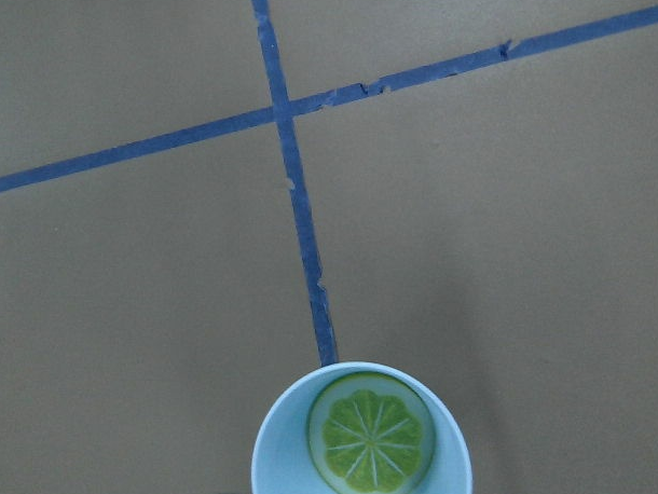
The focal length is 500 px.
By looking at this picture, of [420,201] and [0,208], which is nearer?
[420,201]

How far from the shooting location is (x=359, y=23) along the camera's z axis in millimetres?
289

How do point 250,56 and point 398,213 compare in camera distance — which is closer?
point 398,213

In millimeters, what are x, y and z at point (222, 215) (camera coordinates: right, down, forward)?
(-61, -18, 285)

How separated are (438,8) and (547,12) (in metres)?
0.06

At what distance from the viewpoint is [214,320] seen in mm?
277

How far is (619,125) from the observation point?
258 millimetres

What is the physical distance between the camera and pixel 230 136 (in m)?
0.29

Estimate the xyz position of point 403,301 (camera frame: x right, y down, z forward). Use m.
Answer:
(0.039, 0.029, 0.263)

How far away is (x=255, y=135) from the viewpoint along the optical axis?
0.29m

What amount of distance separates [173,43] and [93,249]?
0.14 meters

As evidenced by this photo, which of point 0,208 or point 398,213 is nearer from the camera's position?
point 398,213

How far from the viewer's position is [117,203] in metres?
0.30

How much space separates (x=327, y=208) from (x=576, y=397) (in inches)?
6.19

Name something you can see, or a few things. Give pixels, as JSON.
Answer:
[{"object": "cup", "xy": [277, 453]}]

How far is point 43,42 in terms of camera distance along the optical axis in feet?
1.06

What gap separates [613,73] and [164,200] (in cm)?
25.7

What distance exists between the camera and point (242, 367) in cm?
27.1
